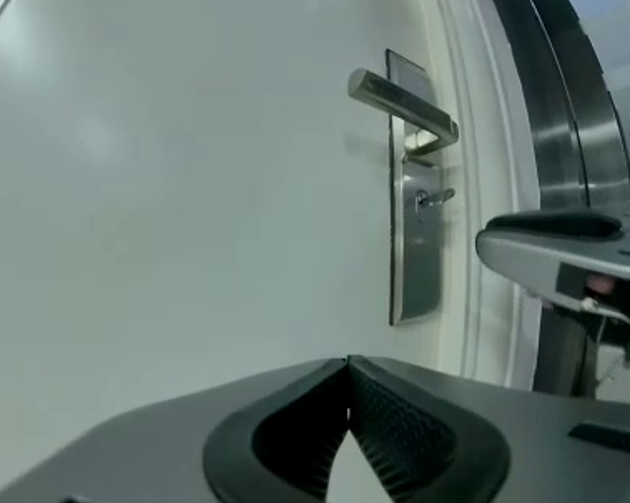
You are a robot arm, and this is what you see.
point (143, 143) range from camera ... 152 mm
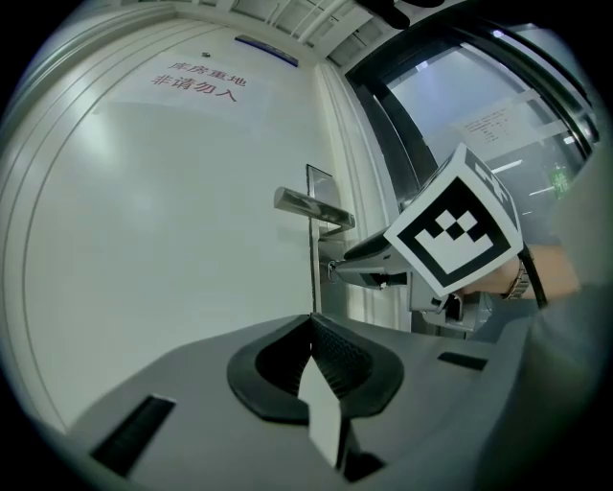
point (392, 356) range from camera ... 52 mm
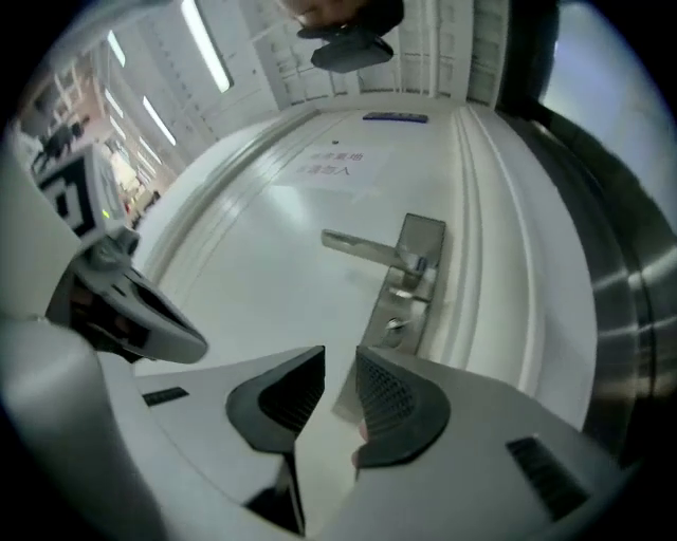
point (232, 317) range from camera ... 237 mm
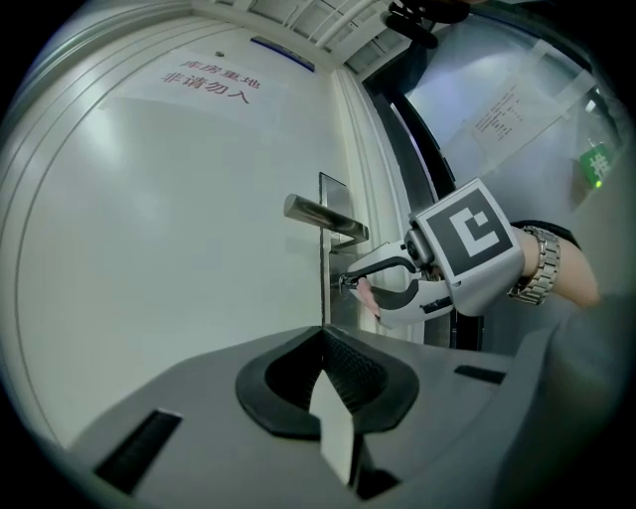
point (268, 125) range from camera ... 207 mm
